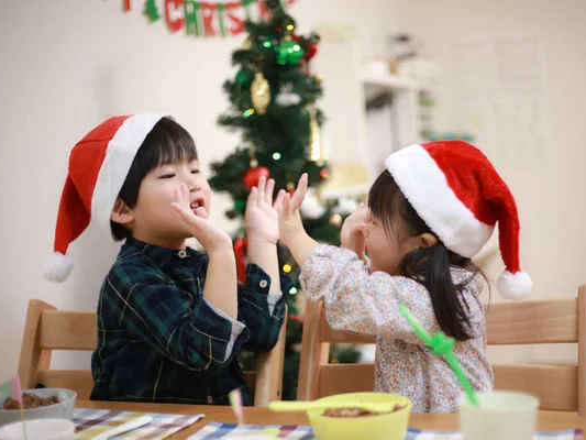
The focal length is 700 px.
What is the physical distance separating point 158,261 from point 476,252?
550 millimetres

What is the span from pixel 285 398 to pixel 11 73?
1194 millimetres

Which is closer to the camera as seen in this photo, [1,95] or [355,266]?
[355,266]

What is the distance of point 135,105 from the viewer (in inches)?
87.1

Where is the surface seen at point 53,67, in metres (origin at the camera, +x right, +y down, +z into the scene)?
(-0.64, -0.41, 1.87)

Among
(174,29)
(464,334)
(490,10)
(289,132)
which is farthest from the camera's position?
(490,10)

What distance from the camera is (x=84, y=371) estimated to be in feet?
4.41

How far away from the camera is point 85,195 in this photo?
50.4 inches

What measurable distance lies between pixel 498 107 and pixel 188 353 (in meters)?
3.74

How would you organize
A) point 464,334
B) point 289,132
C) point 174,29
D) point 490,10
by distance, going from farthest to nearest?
point 490,10 → point 174,29 → point 289,132 → point 464,334

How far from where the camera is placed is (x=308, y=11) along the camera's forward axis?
3.33 m

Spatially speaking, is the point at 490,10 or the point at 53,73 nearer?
the point at 53,73

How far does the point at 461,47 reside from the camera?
14.6 ft

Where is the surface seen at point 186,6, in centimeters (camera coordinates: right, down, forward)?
(-38, -75, 247)

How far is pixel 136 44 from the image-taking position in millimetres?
2244

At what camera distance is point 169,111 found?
2.36 metres

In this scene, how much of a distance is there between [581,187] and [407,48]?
1380mm

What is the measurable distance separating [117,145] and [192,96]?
1298 millimetres

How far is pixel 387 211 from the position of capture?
1.18m

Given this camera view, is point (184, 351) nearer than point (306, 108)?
Yes

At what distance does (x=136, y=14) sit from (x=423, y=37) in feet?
8.87

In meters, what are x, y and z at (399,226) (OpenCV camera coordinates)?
(0.18, 0.01, 1.17)

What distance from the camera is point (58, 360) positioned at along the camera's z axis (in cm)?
186
